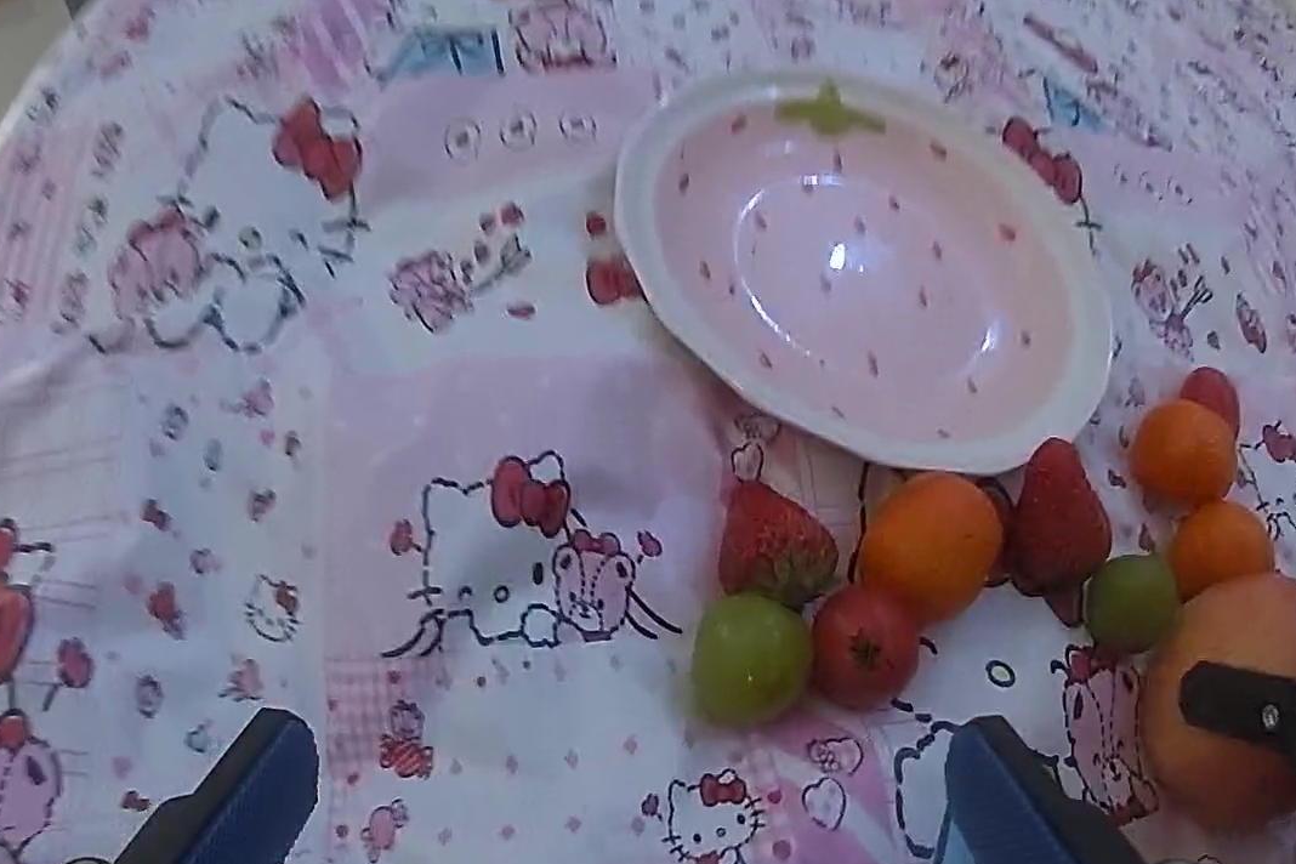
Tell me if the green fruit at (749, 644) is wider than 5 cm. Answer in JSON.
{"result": false}
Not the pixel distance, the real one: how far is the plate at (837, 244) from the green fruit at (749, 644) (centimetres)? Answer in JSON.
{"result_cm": 17.7}
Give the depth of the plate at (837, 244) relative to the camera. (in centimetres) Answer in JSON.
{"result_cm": 27.6}
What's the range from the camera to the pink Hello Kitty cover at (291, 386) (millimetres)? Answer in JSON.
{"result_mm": 202}
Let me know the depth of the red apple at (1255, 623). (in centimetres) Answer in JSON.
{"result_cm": 15.7}
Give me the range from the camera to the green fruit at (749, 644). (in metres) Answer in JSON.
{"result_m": 0.177}
